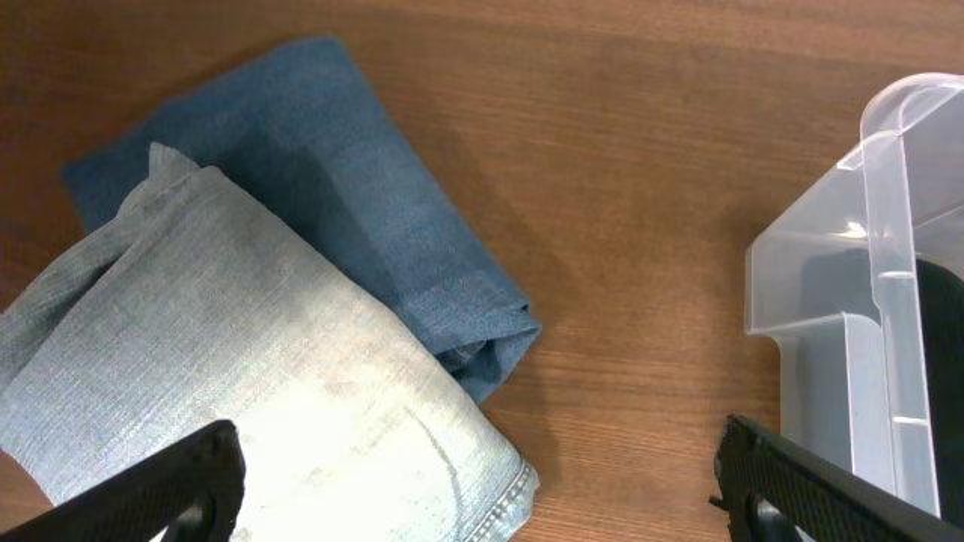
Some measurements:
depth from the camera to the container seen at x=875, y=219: Along the camera's viewing axis, the container is 17.8 cm out.
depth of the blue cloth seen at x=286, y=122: Along the camera's viewing axis, the blue cloth seen at x=286, y=122 is 28.7 cm out.
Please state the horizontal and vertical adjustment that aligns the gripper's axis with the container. Along its own axes, the gripper should go toward the container by 14.5 cm right and 1.2 cm up.
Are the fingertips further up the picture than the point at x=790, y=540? Yes.
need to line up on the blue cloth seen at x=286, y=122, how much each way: Relative to where the gripper currently aims, the blue cloth seen at x=286, y=122 lies 11.6 cm left and 2.5 cm up.
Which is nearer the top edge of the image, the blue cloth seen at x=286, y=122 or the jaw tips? The blue cloth seen at x=286, y=122 is closer to the top edge than the jaw tips.
